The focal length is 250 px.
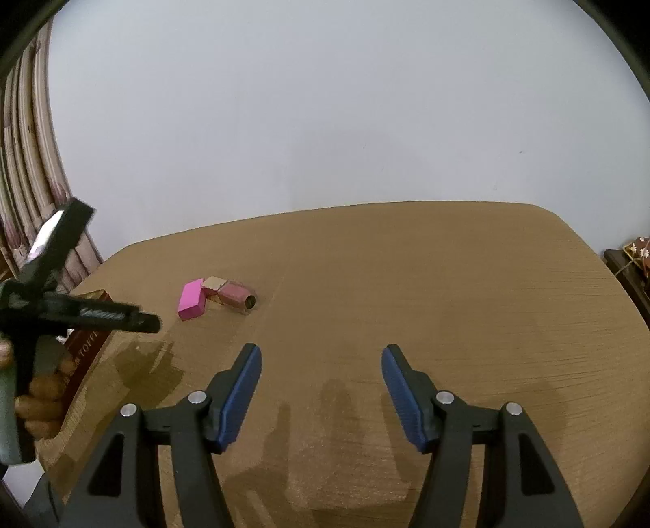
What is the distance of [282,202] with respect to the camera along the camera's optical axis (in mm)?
511

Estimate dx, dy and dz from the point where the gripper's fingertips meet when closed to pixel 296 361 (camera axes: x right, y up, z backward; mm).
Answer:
(-23, -34, -71)

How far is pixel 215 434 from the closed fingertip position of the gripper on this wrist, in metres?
0.078

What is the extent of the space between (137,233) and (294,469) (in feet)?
2.744

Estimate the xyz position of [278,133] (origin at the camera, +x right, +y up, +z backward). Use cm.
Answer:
(-8.7, 27.4, -41.8)

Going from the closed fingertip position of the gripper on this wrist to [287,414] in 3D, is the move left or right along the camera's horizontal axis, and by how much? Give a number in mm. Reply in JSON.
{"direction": "left", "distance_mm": 27}

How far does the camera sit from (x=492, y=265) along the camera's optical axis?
0.242 metres

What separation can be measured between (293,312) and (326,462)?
0.501 ft

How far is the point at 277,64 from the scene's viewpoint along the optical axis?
32.6 cm

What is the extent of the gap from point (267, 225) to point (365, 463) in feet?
1.450

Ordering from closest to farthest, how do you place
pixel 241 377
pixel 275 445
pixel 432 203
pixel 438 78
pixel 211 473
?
pixel 211 473 → pixel 241 377 → pixel 275 445 → pixel 438 78 → pixel 432 203

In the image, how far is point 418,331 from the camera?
0.653ft

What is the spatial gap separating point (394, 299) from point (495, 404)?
139 mm

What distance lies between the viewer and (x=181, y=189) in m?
0.531

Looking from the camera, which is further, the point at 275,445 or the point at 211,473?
the point at 275,445

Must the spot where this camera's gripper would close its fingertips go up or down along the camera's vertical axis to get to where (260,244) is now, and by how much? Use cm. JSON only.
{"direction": "up", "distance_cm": 9.1}

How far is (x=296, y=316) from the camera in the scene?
24.8cm

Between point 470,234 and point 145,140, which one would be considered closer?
point 470,234

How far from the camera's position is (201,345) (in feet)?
0.782

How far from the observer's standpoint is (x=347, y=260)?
12.29 inches

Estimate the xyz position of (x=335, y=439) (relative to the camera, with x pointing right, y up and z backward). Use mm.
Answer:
(8, -106, -139)

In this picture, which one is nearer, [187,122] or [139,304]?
[139,304]

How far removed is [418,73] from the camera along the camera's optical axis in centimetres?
29.1

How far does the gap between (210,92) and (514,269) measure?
0.601m

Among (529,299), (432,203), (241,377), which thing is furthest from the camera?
(432,203)

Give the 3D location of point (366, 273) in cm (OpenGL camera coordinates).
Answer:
(4.8, 0.4, -28.2)

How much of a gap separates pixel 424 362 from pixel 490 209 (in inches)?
13.39
